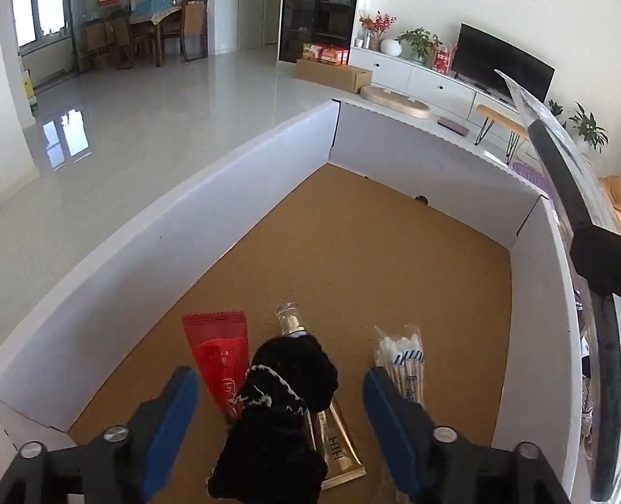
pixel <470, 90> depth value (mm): 2149
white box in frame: Y.
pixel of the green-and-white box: Not in frame.
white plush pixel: Not in view.
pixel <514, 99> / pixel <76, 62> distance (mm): 5341
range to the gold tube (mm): 183
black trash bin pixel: Not in this picture.
